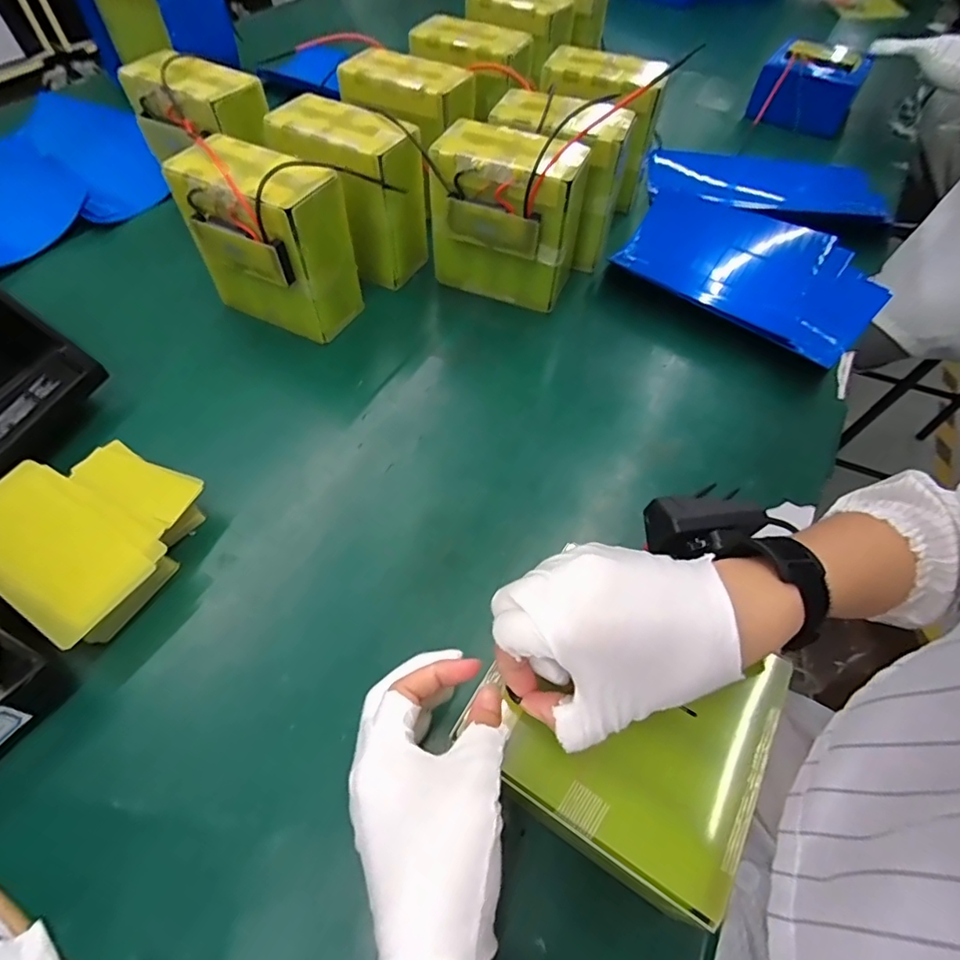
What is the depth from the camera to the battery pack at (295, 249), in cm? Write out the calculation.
Edge pixels: (224, 135), (323, 344)
Real span across the line of sight ~ 22.6 cm
Span in the image = sqrt((323 - 224)**2 + (344 - 135)**2) = 231 px
Focal length ~ 520 px
Depth = focal length * real span / span in the image = 520 * 22.6 / 231 = 50.9 cm
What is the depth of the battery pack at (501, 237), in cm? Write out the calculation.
Edge pixels: (507, 126), (507, 303)
Real span across the line of sight ~ 18.6 cm
Span in the image = 303 - 126 = 177 px
Depth = focal length * real span / span in the image = 520 * 18.6 / 177 = 54.6 cm
